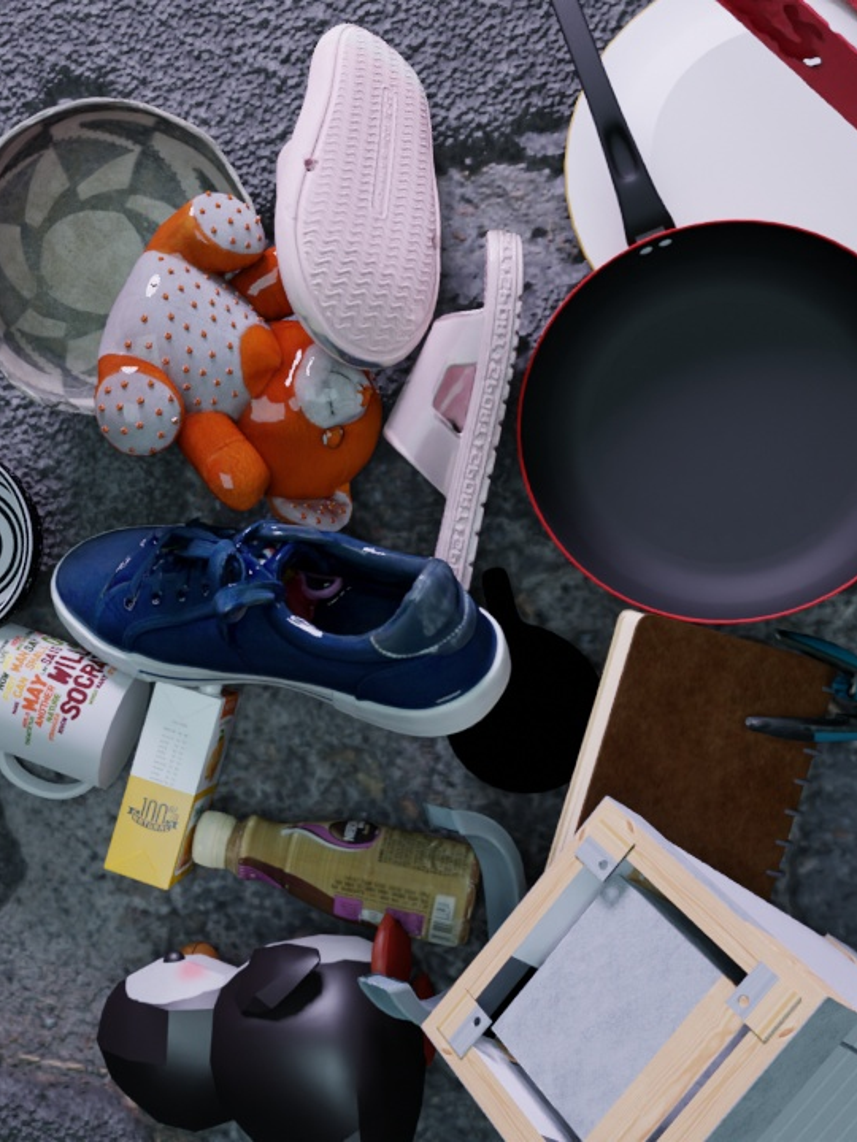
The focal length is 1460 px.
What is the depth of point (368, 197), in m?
0.781
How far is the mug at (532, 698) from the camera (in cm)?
80.7
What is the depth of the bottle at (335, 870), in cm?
84.7
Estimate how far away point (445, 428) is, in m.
0.787
